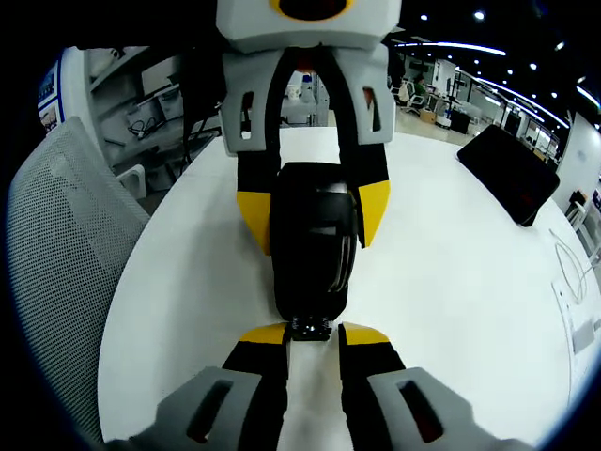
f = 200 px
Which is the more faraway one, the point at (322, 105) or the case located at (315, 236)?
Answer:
point at (322, 105)
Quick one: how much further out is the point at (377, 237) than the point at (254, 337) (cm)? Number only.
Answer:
10.0
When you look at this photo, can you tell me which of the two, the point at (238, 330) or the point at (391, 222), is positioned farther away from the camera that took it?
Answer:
point at (391, 222)
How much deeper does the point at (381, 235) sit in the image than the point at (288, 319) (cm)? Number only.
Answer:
6.8
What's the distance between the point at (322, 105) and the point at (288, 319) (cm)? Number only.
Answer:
87.8
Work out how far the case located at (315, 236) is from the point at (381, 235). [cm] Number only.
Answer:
11.8
